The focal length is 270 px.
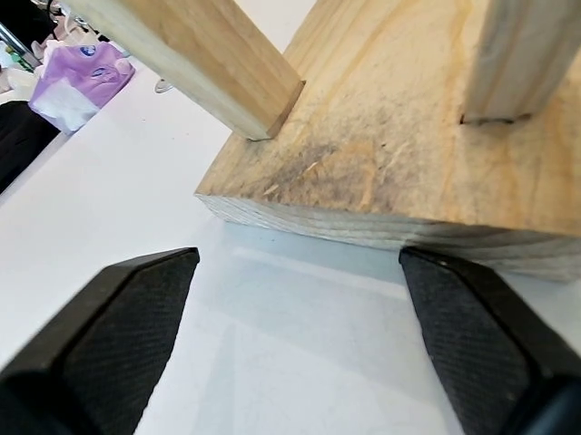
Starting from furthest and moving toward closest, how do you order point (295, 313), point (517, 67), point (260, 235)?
1. point (260, 235)
2. point (295, 313)
3. point (517, 67)

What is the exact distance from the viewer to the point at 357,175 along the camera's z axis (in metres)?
0.089

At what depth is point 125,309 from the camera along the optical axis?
2.44 inches

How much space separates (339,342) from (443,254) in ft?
0.151

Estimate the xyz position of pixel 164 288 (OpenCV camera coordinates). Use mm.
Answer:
(-38, 15, 79)

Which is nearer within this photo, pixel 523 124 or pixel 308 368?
pixel 523 124

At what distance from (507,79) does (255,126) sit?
0.095m

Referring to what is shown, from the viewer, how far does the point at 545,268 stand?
0.068 m

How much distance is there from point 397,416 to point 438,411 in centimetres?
1.1

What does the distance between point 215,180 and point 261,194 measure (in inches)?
1.33

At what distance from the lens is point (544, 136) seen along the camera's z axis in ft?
0.221

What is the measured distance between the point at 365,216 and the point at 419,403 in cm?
5.6

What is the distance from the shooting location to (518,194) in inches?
2.55

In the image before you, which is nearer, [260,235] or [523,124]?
[523,124]

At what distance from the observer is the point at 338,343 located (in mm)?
97

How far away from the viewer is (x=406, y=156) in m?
0.083

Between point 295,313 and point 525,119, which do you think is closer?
point 525,119

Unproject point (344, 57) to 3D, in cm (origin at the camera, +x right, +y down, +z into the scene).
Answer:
(2.4, -8.9, 13.6)

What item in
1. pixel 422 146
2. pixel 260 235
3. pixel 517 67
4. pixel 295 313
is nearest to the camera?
pixel 517 67

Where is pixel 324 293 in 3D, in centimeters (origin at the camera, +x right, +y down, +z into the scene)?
(1.1, 2.2, 10.8)

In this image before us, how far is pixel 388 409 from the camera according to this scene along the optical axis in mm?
81

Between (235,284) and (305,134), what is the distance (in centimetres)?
7.6

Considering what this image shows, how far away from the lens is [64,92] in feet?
1.282
